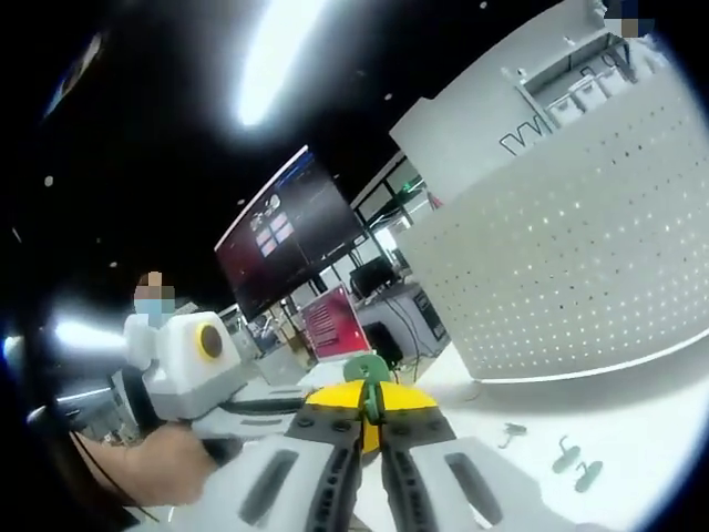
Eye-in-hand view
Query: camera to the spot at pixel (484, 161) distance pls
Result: approx. 223.7 cm
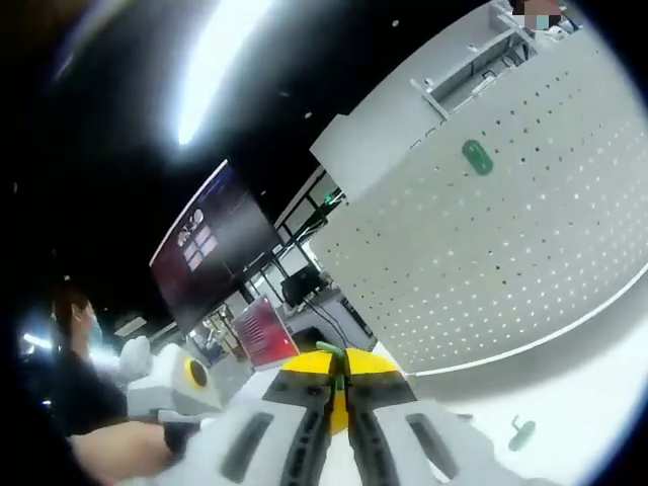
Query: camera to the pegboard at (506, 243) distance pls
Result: approx. 21.0 cm
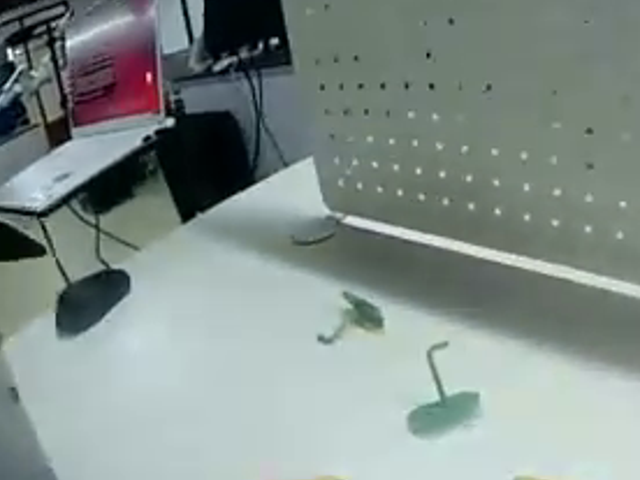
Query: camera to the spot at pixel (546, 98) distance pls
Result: approx. 30.3 cm
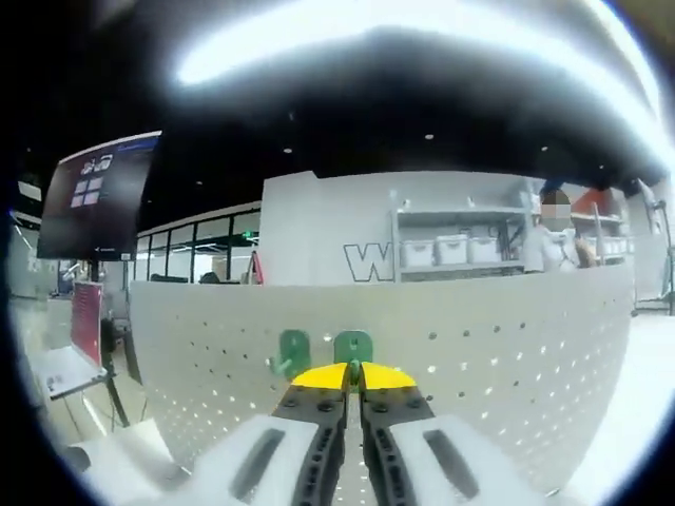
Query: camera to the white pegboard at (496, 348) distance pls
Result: approx. 13.1 cm
